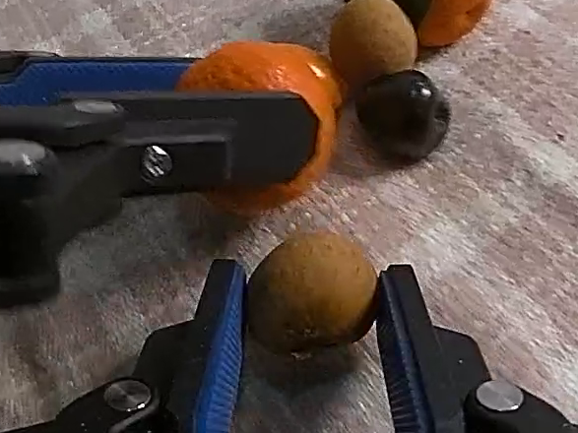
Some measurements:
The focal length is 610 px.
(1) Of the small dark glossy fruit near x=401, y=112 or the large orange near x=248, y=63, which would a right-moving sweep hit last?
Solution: the small dark glossy fruit
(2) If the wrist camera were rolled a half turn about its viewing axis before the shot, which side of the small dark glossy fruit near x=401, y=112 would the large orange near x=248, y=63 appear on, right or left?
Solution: right
